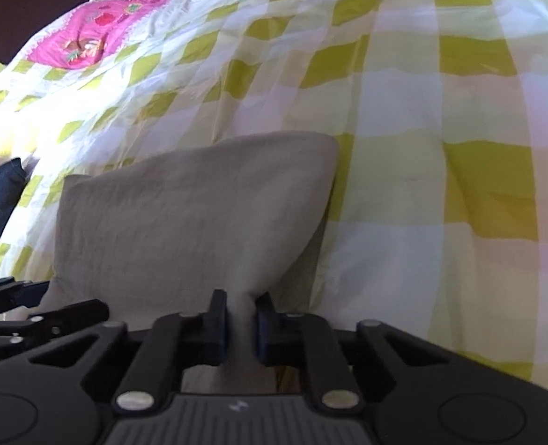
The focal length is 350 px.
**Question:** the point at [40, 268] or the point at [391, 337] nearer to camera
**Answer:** point at [391, 337]

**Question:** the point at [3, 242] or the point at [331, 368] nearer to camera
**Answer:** point at [331, 368]

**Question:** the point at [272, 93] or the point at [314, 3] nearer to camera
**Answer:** point at [272, 93]

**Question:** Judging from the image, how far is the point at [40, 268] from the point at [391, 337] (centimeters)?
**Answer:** 32.9

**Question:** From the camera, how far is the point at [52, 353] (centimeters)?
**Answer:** 6.5

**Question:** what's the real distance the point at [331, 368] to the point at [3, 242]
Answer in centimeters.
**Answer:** 49.9

